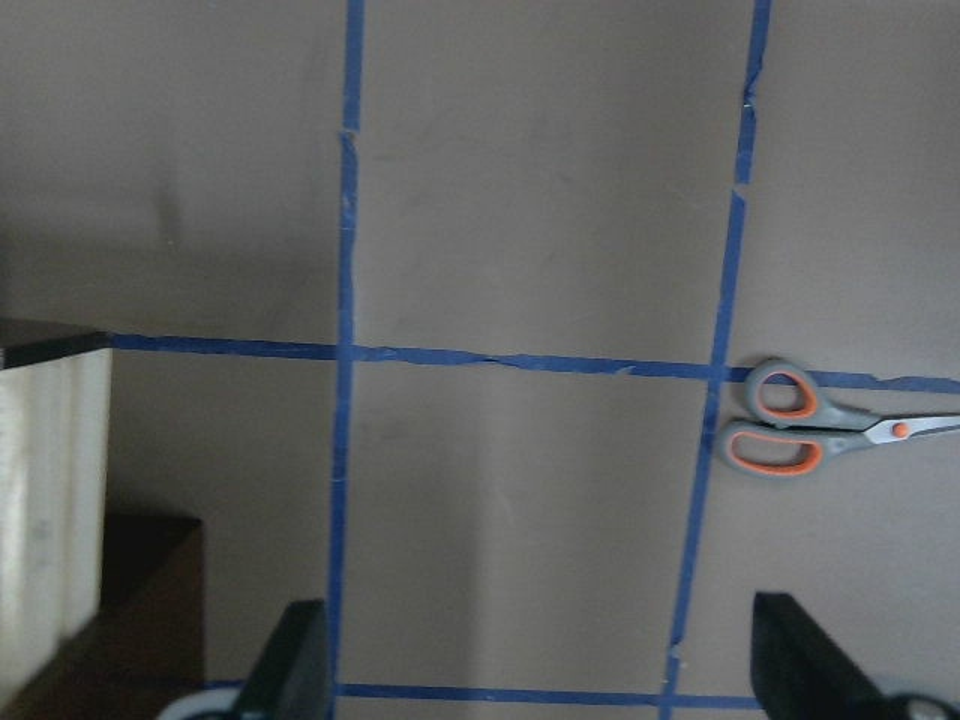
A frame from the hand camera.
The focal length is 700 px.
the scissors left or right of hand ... right
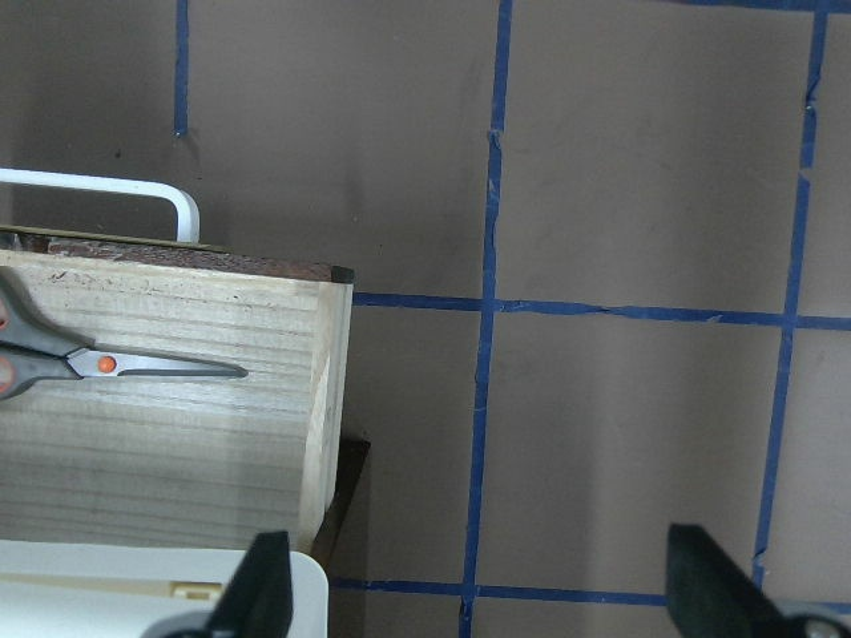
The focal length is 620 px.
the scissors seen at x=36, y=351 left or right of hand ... left
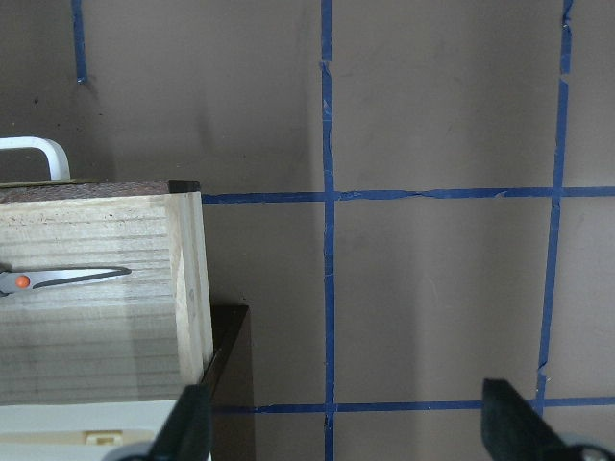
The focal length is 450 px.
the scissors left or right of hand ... left
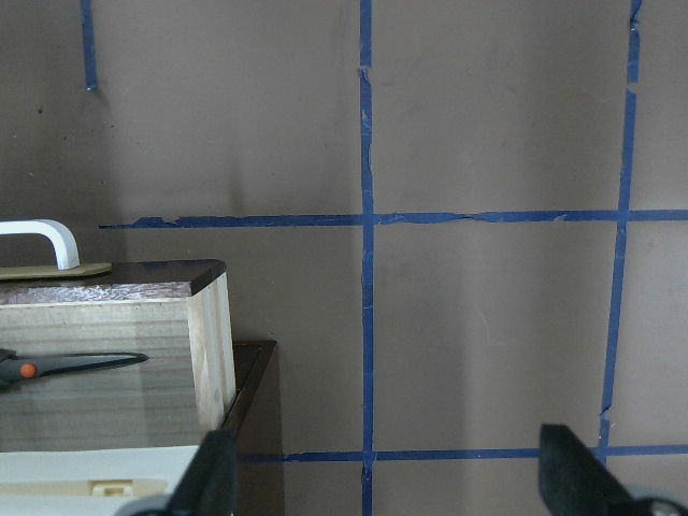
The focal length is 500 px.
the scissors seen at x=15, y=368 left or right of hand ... left
